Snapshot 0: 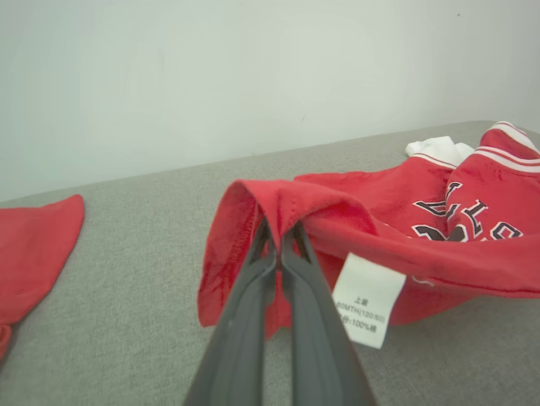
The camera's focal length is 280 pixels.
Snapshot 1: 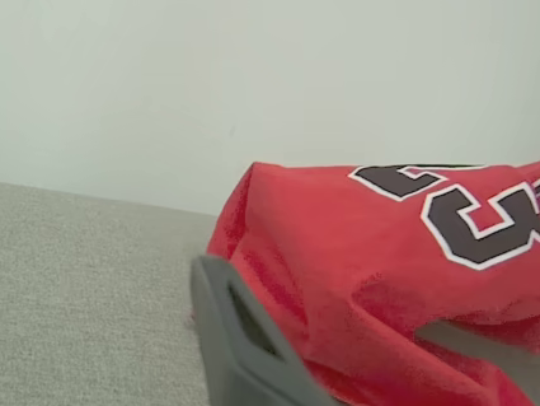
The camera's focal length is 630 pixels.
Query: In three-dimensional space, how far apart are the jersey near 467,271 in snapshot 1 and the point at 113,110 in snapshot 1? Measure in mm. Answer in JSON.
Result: {"answer_mm": 389}
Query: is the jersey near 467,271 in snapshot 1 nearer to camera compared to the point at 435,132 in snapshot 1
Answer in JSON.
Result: {"answer": true}
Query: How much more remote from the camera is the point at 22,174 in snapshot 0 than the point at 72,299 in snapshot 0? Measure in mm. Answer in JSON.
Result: {"answer_mm": 254}
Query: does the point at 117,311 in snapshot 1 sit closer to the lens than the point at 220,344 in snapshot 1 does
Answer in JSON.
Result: {"answer": false}
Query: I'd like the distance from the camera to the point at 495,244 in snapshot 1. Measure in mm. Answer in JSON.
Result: {"answer_mm": 319}
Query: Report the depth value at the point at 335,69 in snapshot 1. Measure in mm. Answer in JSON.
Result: {"answer_mm": 671}
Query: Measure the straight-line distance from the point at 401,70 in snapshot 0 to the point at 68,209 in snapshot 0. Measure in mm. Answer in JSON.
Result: {"answer_mm": 671}
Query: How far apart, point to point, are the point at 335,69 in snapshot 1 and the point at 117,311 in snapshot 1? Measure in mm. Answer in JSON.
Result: {"answer_mm": 428}
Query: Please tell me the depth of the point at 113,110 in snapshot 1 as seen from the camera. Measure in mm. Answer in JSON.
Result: {"answer_mm": 599}
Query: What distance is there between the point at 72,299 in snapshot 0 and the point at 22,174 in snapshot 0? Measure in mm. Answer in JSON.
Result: {"answer_mm": 393}
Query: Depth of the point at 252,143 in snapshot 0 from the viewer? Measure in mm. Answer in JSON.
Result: {"answer_mm": 575}
